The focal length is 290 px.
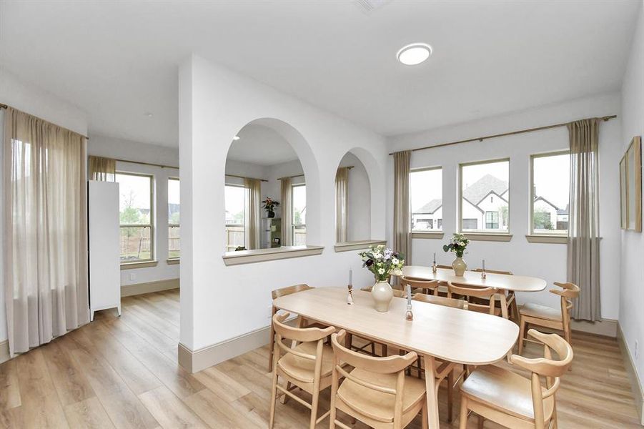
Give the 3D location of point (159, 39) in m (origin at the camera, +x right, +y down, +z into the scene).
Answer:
(-1.45, -1.55, 2.60)

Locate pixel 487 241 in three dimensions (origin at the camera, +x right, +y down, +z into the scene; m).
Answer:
(2.61, 0.42, 4.61)

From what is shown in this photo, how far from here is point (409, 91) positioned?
12.1 feet

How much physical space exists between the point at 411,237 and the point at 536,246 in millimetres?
1836

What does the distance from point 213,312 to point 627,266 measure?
14.1ft

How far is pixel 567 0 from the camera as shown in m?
2.16

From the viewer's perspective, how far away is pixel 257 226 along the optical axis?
7.90m

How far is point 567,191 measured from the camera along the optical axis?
13.3 feet

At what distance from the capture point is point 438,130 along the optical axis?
5.11 metres

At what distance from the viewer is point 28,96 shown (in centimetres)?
342

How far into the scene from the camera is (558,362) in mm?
1394

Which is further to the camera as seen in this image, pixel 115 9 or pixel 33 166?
pixel 33 166

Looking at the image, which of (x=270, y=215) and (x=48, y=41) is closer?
(x=48, y=41)

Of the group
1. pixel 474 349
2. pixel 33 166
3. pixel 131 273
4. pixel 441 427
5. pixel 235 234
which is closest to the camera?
pixel 474 349

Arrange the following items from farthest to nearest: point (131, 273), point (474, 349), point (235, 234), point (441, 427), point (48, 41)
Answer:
point (235, 234), point (131, 273), point (48, 41), point (441, 427), point (474, 349)

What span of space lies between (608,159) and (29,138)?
6978 mm

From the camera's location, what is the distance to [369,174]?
5.65 meters

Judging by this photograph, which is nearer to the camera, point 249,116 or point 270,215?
point 249,116

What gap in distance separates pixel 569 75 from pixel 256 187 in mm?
6460

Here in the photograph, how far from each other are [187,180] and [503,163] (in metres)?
4.52

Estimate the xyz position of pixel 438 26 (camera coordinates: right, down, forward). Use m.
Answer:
(0.97, -1.57, 2.44)

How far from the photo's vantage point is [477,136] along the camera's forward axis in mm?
4719

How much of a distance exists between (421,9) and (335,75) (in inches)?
46.4
